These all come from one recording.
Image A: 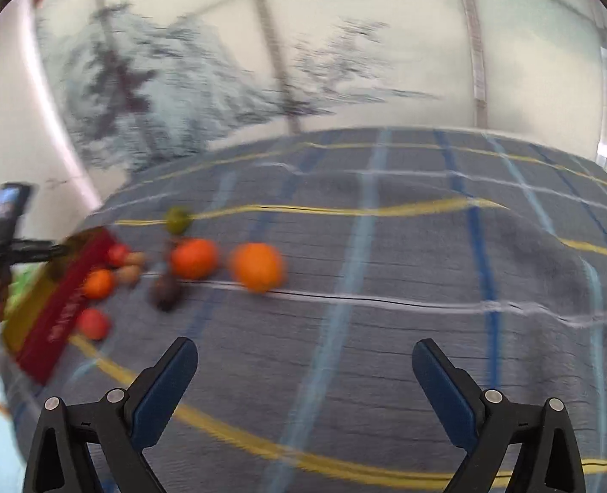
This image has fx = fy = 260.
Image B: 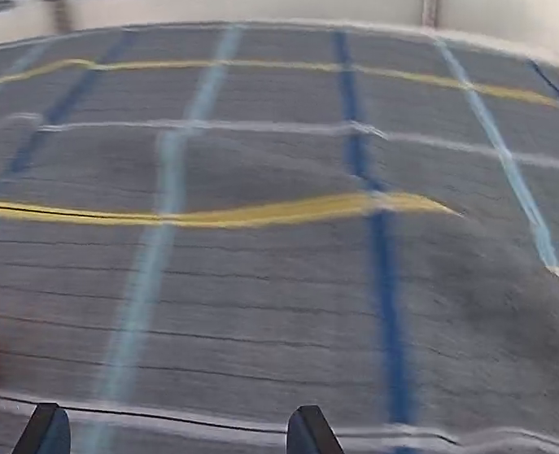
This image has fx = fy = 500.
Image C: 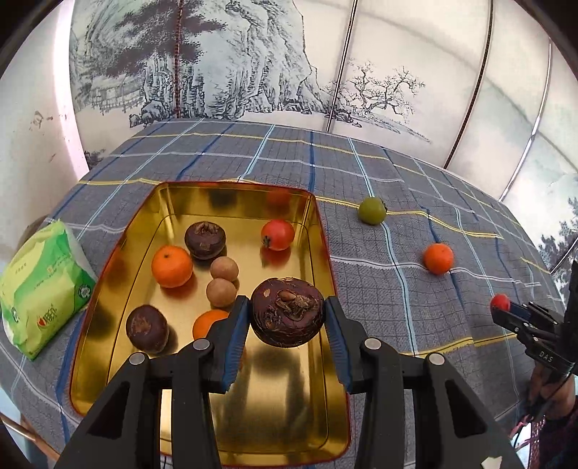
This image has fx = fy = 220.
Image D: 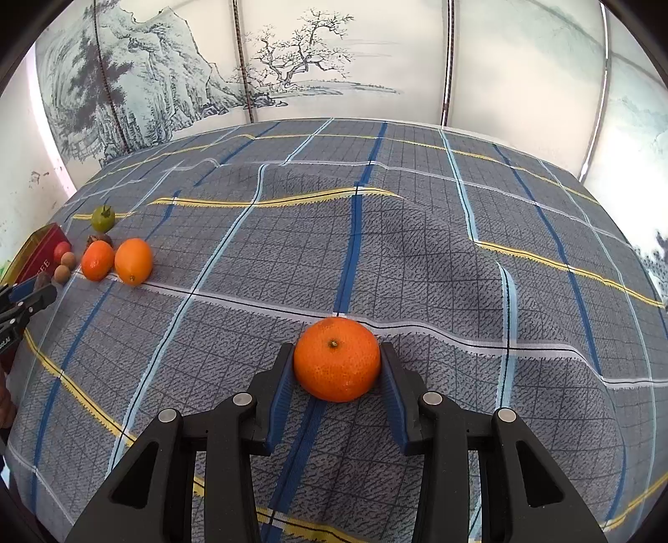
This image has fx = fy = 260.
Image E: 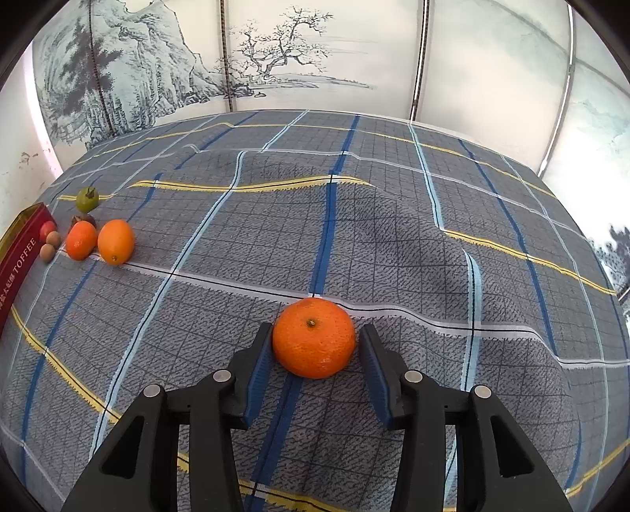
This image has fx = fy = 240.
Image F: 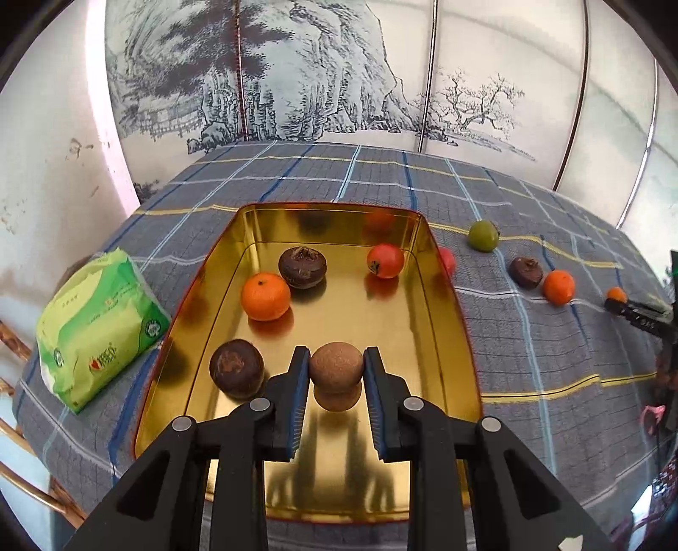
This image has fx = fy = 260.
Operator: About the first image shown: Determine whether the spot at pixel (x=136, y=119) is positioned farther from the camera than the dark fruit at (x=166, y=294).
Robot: yes
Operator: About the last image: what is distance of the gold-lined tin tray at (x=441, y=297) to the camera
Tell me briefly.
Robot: Approximately 183 mm.
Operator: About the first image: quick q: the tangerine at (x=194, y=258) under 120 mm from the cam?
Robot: no
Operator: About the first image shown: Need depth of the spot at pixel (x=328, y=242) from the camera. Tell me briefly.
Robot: The depth is 233 mm.
